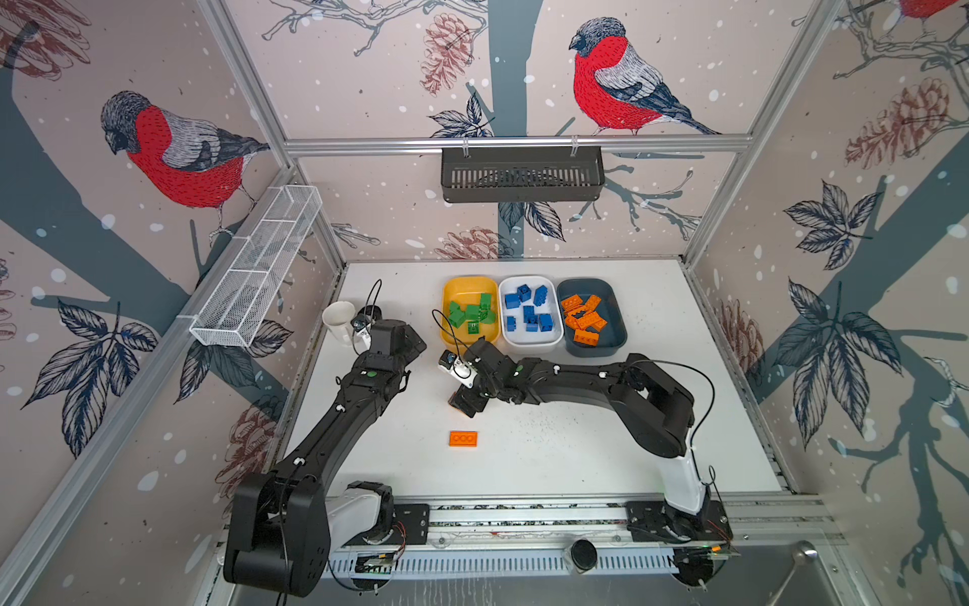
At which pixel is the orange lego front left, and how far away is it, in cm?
(458, 438), 85.4 cm
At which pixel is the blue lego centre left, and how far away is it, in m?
(512, 300), 1.117 m
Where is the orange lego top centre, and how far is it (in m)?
(589, 338), 1.017 m
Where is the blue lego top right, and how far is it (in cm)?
(546, 321), 105.2 cm
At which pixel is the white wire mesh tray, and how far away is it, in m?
(285, 215), 0.915 m
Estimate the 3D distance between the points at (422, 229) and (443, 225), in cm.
7.3
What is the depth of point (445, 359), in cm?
79.1
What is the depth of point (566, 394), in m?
0.60
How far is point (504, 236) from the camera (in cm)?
121.6
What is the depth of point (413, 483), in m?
0.82
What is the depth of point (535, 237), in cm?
121.3
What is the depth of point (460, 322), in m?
1.06
